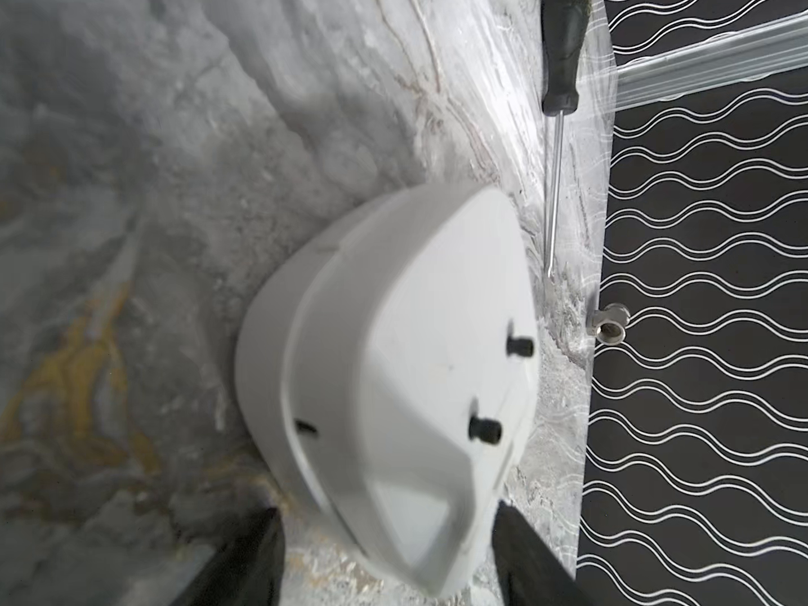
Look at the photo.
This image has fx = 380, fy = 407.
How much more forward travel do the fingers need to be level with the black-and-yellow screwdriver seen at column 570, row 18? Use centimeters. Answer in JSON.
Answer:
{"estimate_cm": 22.5}
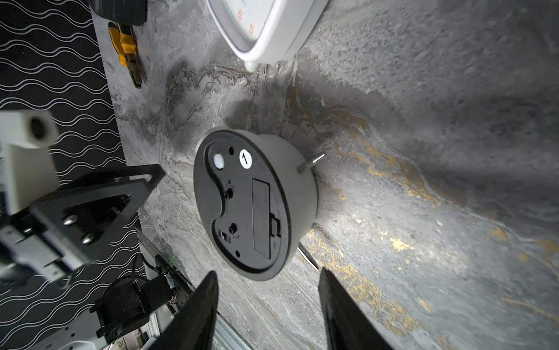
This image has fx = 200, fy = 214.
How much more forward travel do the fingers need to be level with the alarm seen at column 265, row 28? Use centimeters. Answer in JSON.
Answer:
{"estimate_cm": 7.4}
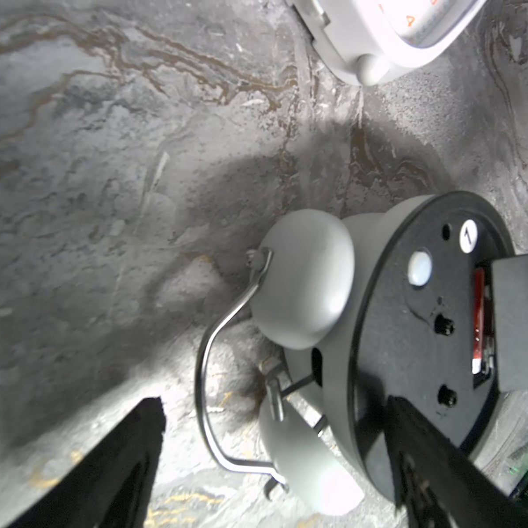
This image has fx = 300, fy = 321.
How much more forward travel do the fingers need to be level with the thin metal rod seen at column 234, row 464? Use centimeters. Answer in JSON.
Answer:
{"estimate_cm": 0.7}
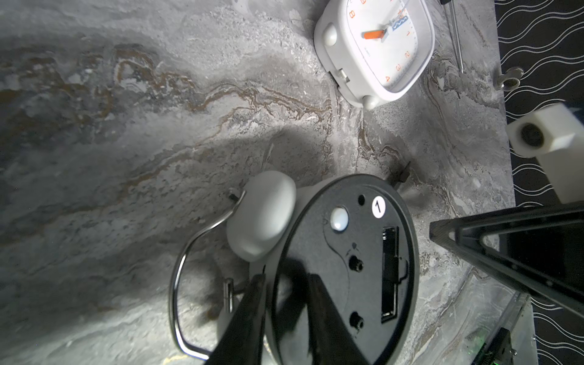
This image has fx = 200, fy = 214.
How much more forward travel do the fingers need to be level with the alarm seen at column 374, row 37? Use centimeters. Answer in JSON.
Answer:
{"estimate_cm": 12.1}
